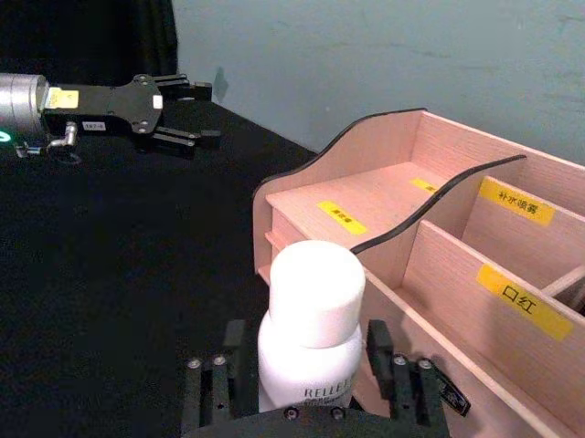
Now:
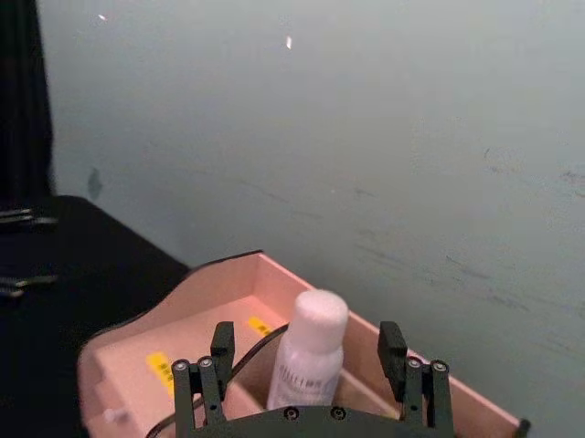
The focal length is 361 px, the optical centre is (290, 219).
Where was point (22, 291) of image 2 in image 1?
[194, 142]
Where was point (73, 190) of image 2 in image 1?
hidden
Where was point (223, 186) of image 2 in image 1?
[365, 54]
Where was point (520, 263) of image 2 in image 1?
out of view
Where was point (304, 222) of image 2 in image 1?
[472, 78]
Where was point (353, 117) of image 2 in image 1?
out of view
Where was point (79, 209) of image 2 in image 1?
[208, 108]
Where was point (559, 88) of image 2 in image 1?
out of view
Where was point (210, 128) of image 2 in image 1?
out of view
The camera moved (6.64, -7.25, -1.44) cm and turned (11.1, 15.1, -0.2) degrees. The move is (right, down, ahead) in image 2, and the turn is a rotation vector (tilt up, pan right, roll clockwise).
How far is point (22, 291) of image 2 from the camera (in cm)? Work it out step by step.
In image 1: (194, 142)
Lens distortion: small
With the camera's turn undone = (194, 142) rotated by (-11.1, -15.1, 0.2) degrees = (85, 208)
Shift in y = 208 - 291 = -83 px
Pixels from centre = 208 - 219 = -11 px
Depth = (focal length * move down - pixels from centre * move ahead) / shift = (361 * (-7.25) - (-11) * (-1.44)) / (-83) = (-2617.25 - 15.84) / (-83) = -2633.09 / (-83) = 31.7 cm
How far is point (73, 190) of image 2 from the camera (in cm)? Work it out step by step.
In image 1: hidden, so can't triangulate
Depth: about 86.8 cm
